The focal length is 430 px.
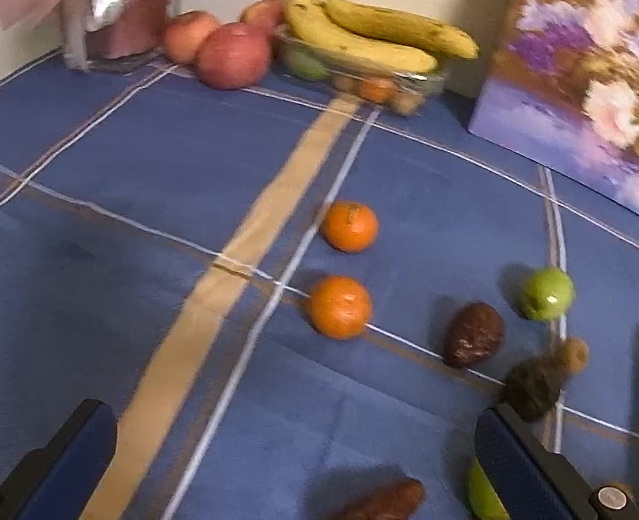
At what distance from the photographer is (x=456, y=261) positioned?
30.5 centimetres

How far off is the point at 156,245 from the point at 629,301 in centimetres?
39.0

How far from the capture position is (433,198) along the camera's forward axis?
1.143 feet

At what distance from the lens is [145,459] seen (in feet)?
0.599

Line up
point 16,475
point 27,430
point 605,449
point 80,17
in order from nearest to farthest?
point 16,475 → point 27,430 → point 605,449 → point 80,17

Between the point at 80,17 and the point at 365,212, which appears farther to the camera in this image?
the point at 80,17

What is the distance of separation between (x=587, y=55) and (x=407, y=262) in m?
0.316

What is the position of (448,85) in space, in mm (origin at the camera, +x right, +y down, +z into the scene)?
(169, -225, 510)

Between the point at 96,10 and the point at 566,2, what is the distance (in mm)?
459

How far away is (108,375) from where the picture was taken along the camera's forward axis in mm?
206

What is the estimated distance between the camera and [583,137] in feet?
1.314

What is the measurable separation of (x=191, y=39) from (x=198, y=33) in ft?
0.036

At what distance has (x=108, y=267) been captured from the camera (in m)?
0.251

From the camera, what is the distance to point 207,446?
0.194m

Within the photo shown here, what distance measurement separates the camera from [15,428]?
6.81 inches

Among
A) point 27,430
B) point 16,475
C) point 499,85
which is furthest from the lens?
point 499,85

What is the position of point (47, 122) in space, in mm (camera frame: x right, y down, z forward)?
(-263, -138, 347)

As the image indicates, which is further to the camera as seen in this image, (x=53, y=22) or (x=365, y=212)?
(x=53, y=22)

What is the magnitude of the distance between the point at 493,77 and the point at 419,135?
110 millimetres

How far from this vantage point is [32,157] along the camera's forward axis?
31.2 cm

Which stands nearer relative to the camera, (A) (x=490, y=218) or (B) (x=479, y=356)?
(B) (x=479, y=356)

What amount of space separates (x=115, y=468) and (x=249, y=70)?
374 millimetres

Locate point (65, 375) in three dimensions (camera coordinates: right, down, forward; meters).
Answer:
(-0.138, 0.063, 0.200)
